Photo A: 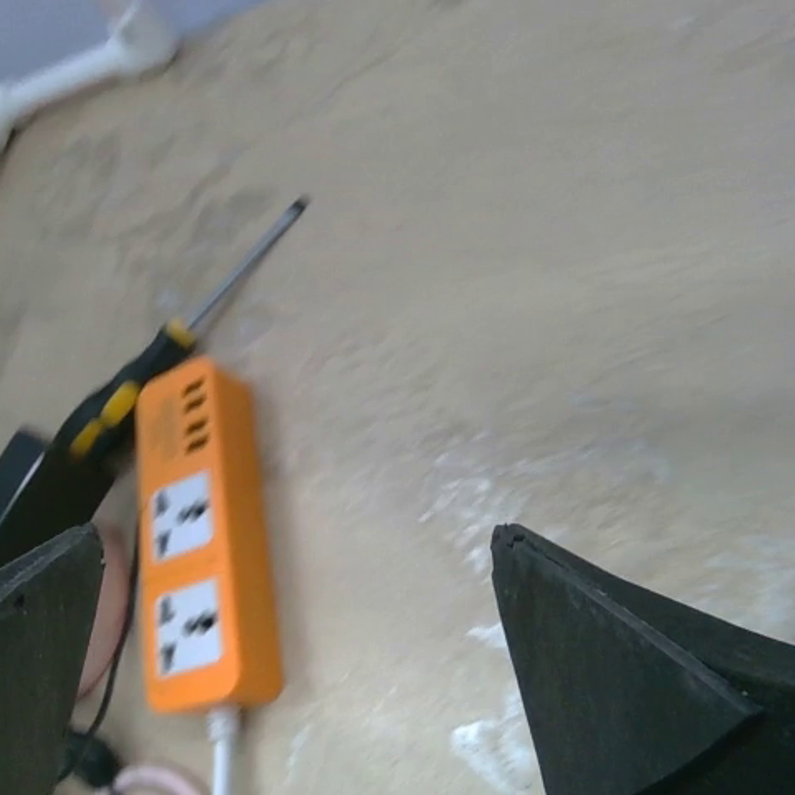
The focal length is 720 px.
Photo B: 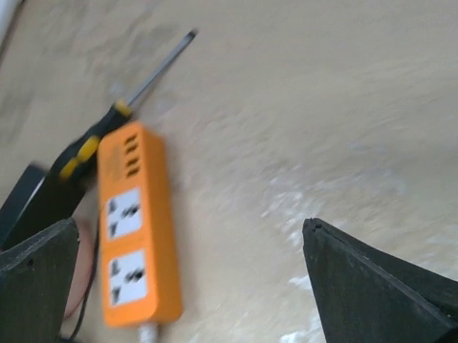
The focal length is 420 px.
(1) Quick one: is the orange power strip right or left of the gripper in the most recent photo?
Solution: Left.
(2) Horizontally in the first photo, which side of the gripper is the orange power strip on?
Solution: Left.
